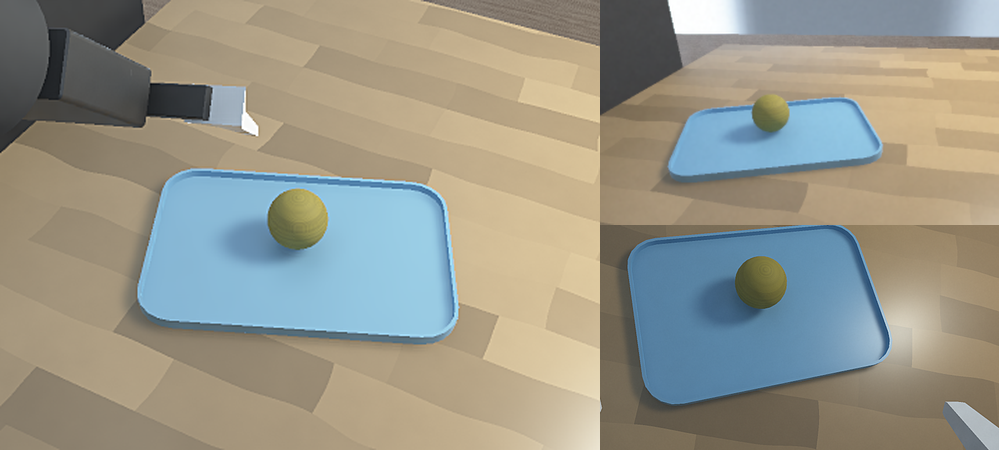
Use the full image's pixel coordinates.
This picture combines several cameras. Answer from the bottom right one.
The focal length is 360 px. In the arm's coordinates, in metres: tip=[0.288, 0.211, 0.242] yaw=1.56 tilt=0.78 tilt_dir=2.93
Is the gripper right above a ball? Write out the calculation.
Ball: pixel (760, 282)
Going straight down, the gripper lands at: (717, 447)
Error right in the image ≈ 0.030 m
Error up in the image ≈ 0.157 m
Image right, in the arm's axes = (cos(yaw), sin(yaw)) = (cos(1.56), sin(1.56)) = (0.011, 1.000)
Image up, in the arm's axes = (-sin(yaw), cos(yaw)) = (-1.000, 0.011)
Move = error right * image right + error up * image up = 0.030 * (0.011, 1.000) + 0.157 * (-1.000, 0.011) = (-0.157, 0.032) m
New position = tip + move = (0.288, 0.211) + (-0.157, 0.032) = (0.131, 0.243) m
Length of the move = sqrt((-0.157)^2 + 0.032^2) = 0.160 m
Lined up (within 0.02 m)? 0.160 >= 0.02, so no
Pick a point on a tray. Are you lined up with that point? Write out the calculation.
Tray: pixel (741, 339)
Going straight down, the gripper lands at: (717, 447)
Error right in the image ≈ 0.019 m
Error up in the image ≈ 0.113 m
Image right, in the arm's axes = (cos(yaw), sin(yaw)) = (cos(1.56), sin(1.56)) = (0.011, 1.000)
Image up, in the arm's axes = (-sin(yaw), cos(yaw)) = (-1.000, 0.011)
Move = error right * image right + error up * image up = 0.019 * (0.011, 1.000) + 0.113 * (-1.000, 0.011) = (-0.113, 0.020) m
New position = tip + move = (0.288, 0.211) + (-0.113, 0.020) = (0.175, 0.231) m
Length of the move = sqrt((-0.113)^2 + 0.020^2) = 0.115 m
Lined up (within 0.02 m)? 0.115 >= 0.02, so no
